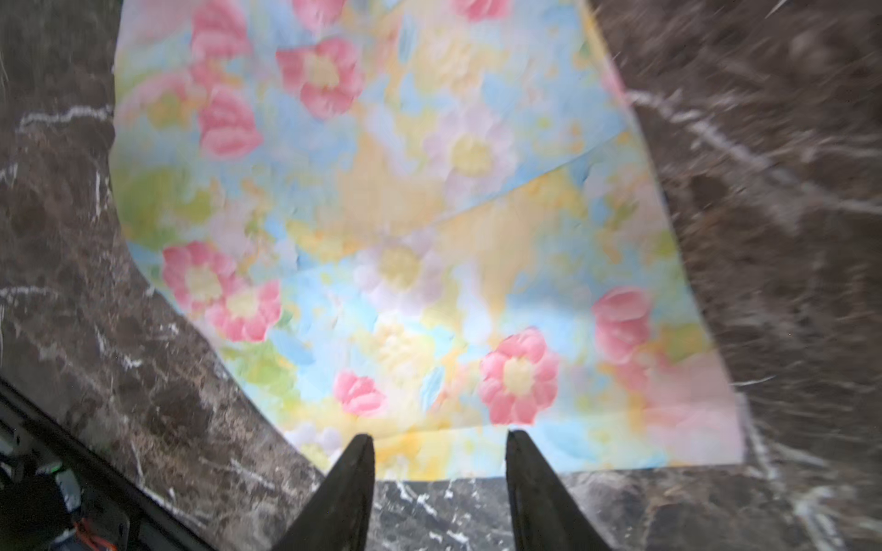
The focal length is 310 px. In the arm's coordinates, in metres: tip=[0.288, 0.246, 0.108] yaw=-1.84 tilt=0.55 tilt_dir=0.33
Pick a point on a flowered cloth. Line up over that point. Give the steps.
Flowered cloth: at (390, 207)
Where the gripper would land: (488, 363)
Error right in the picture ≈ -0.053 m
Error up in the picture ≈ 0.084 m
Picture right, in the arm's axes = (cos(yaw), sin(yaw)) = (cos(-1.84), sin(-1.84)) = (-0.266, -0.964)
Picture up, in the arm's axes = (-sin(yaw), cos(yaw)) = (0.964, -0.266)
Move = error right × picture right + error up × picture up = -0.053 × (-0.266, -0.964) + 0.084 × (0.964, -0.266) = (0.095, 0.029) m
Target = tip + move = (0.288, 0.246) + (0.095, 0.029) = (0.383, 0.275) m
Length of the move = √(0.095² + 0.029²) = 0.099 m
Lined up already (within 0.02 m)? 0.099 ≥ 0.02, so no
